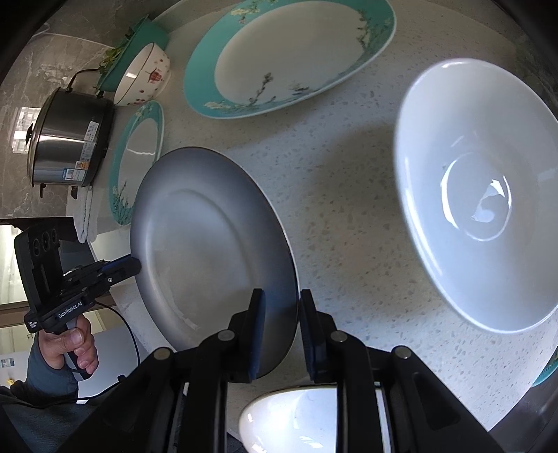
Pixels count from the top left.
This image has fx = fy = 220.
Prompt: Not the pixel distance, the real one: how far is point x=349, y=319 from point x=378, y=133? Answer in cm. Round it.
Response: about 13 centimetres

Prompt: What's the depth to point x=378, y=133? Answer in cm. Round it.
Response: about 12 centimetres

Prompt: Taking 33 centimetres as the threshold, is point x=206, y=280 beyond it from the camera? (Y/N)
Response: N

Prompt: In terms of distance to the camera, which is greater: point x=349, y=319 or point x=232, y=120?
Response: point x=232, y=120

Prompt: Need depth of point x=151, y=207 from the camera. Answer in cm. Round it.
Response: about 16 centimetres

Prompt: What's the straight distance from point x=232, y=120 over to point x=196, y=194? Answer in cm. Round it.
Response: about 9 centimetres

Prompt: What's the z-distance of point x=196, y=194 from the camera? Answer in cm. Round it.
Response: about 14 centimetres

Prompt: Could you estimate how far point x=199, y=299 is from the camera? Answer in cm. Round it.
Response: about 17 centimetres

